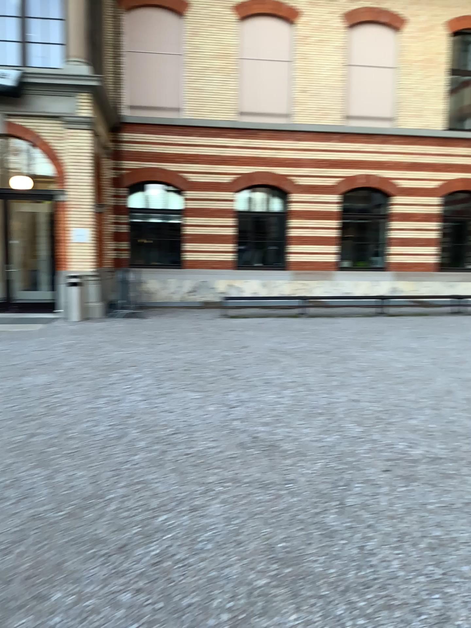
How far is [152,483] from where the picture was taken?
349 centimetres

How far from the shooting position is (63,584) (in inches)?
96.2

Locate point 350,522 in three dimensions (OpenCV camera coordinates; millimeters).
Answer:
(675, 1250, 3006)

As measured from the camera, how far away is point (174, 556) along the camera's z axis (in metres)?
2.65

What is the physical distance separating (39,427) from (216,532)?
2.28 meters

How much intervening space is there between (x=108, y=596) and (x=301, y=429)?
249cm

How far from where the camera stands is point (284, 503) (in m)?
3.23

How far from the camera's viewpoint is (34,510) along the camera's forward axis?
123 inches

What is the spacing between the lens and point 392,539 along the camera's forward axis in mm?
2832

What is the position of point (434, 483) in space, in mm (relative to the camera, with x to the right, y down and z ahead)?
(1359, 1199, 3527)

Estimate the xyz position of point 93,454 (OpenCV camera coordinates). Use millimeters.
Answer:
(-1080, 1122, 3961)

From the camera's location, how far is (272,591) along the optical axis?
240 cm

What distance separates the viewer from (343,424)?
465 cm

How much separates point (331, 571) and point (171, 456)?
5.57ft

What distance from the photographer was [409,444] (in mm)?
4203
